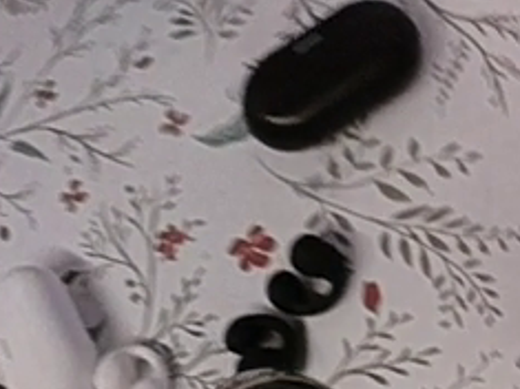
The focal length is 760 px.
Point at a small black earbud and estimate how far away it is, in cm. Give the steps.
Location: (302, 292)
Opposite edges: (290, 312), (339, 238)
Size in the image = sqrt((339 - 290)^2 + (312 - 238)^2) = 89 px
Real size: about 2.8 cm
Distance = focal length * real size / size in the image = 760 * 2.8 / 89 = 23.9 cm
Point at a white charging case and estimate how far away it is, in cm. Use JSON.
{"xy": [43, 348], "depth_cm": 25.9}
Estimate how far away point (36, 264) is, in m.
0.306
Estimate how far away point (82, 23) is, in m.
0.347
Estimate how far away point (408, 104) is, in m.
0.254
